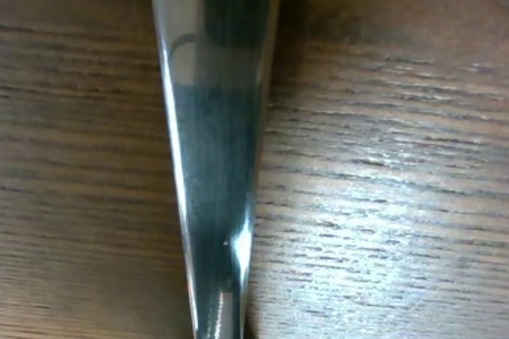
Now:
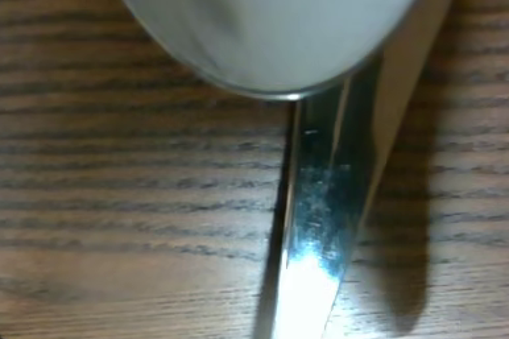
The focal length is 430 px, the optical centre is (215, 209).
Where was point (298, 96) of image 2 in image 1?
out of view
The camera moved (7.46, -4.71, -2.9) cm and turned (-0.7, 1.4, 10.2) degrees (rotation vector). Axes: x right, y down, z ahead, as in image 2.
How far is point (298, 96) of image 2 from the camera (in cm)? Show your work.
In image 1: out of view, so can't triangulate
Estimated depth ≈ 6.2 cm
